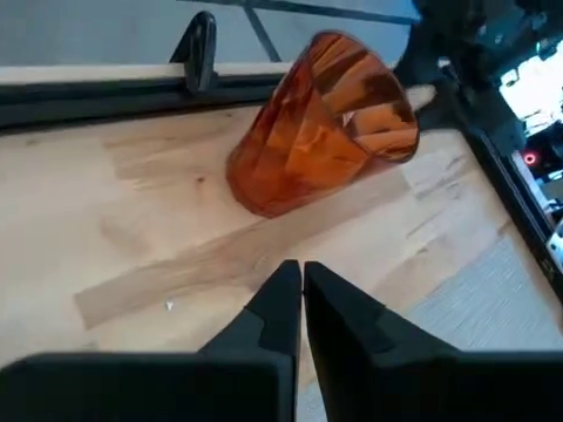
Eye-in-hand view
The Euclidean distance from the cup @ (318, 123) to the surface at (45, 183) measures 15.6 cm.
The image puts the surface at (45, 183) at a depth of 20.8 cm.
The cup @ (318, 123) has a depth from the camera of 21.4 cm.
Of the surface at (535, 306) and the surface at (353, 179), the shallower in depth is the surface at (353, 179).
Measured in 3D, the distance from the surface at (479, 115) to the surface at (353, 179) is 12.7 cm.
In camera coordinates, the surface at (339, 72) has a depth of 26.0 cm.
